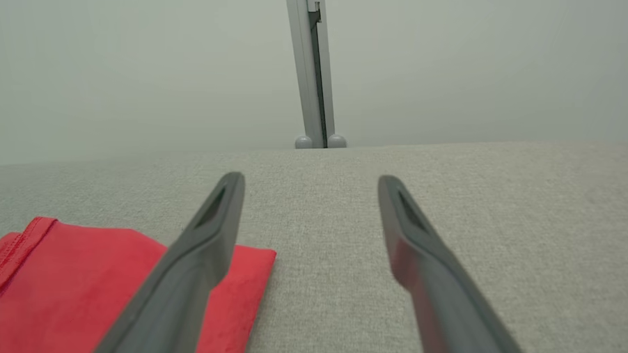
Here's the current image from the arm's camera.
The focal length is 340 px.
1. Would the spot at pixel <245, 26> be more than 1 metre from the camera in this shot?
no
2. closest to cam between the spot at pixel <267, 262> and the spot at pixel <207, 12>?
spot at pixel <267, 262>
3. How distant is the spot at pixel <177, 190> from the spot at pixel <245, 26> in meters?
0.388
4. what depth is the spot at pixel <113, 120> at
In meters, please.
0.778
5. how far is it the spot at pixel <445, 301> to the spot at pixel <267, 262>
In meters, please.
0.184
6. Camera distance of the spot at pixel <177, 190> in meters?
0.368
